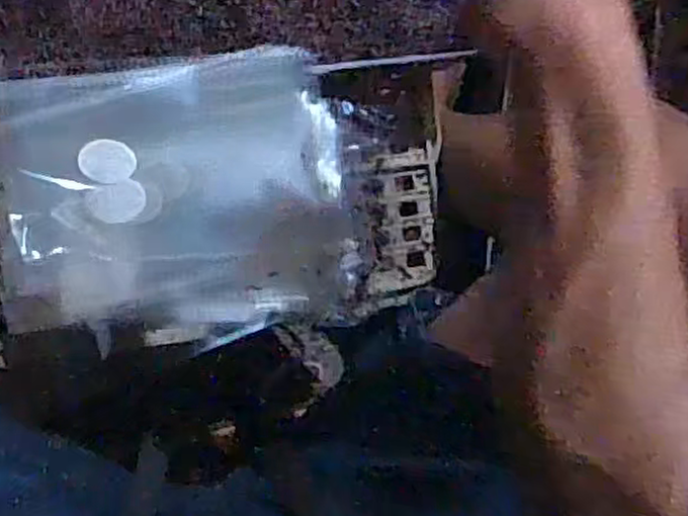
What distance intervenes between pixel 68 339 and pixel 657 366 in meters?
0.356

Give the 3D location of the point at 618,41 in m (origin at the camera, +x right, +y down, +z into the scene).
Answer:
(0.094, -0.078, 0.276)

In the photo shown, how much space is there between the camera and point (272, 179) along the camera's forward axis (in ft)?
1.606

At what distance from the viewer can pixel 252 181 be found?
0.487 metres

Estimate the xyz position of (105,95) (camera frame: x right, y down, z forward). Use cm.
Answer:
(-16.3, -11.1, 45.6)

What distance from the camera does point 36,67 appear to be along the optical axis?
43.8 centimetres

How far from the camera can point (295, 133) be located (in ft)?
1.615

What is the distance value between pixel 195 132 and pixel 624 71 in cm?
28.0

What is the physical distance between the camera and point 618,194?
300 millimetres

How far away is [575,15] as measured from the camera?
0.868ft

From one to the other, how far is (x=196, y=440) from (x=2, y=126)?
25.6cm

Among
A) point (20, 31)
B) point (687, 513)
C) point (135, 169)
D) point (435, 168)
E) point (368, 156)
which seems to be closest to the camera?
point (687, 513)

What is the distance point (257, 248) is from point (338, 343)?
94 millimetres

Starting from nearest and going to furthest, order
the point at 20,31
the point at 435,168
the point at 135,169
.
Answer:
the point at 20,31 < the point at 135,169 < the point at 435,168

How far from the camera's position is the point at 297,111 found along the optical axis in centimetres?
49.2

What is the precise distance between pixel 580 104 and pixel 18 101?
0.337 m

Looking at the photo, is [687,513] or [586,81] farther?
[687,513]

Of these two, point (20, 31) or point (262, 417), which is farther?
point (262, 417)

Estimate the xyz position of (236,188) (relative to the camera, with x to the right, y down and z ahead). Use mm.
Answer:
(-77, -49, 486)

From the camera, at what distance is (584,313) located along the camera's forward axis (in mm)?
316

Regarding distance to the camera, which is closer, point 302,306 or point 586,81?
point 586,81

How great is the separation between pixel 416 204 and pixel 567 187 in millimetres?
303

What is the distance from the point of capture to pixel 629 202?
30.1 cm
